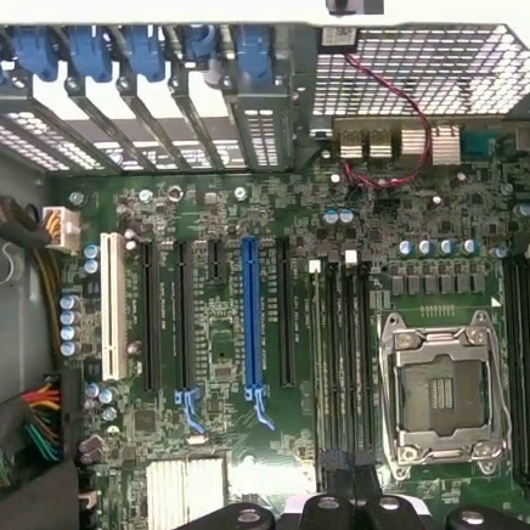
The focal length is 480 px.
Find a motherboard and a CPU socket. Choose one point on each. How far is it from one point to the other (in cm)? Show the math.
Motherboard: at (270, 331), depth ≈ 29.7 cm
CPU socket: at (445, 415), depth ≈ 29.8 cm
Gap in the image plane ≈ 12.1 cm
Depth gap = 29.8 - 29.7 = 0.1 cm
Straight-line distance = √(gap in the image plane² + depth gap²) = √(12.1² + 0.1²) = 12.1 cm
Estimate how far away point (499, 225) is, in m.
0.310
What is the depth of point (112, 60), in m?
0.188
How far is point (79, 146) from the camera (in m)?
0.244
